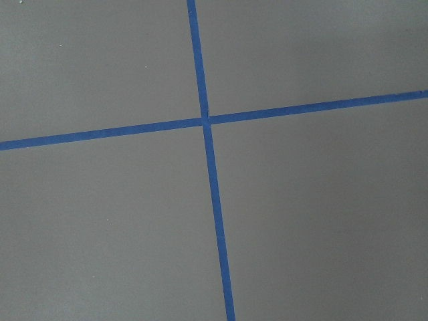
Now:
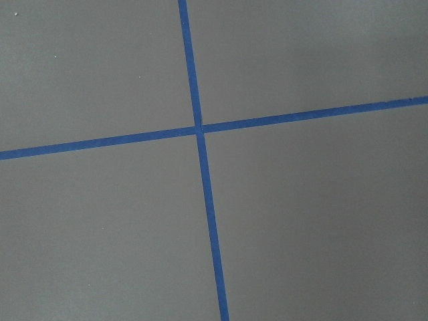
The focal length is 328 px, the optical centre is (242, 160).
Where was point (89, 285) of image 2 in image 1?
[93, 277]
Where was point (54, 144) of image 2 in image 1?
[59, 134]
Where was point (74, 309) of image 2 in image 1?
[78, 301]
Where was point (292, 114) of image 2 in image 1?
[300, 106]
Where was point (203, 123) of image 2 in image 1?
[210, 114]
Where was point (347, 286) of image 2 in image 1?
[354, 281]
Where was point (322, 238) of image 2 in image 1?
[330, 232]
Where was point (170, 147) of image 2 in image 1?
[176, 138]
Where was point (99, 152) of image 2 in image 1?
[104, 143]
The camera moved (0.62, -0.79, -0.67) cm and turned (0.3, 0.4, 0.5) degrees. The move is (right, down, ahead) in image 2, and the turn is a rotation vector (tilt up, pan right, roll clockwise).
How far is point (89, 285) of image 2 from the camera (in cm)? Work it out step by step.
In image 1: (93, 277)
Lens distortion: small
With the camera's turn undone = (93, 277) rotated by (-0.3, -0.4, -0.5) degrees = (91, 281)
Parallax in y = 281 - 285 = -4 px, too small to triangulate
Estimated depth ≈ 42.0 cm
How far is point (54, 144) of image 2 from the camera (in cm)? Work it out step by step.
In image 1: (59, 134)
Lens distortion: small
With the camera's turn undone = (59, 134) rotated by (-0.3, -0.4, -0.5) degrees = (56, 137)
Parallax in y = 137 - 144 = -7 px, too small to triangulate
Estimated depth ≈ 41.9 cm
